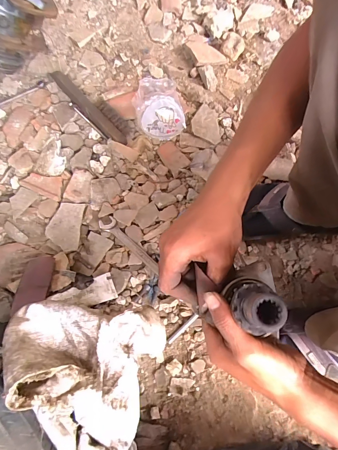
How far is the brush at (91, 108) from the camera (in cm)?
59.7
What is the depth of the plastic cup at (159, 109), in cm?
58.3
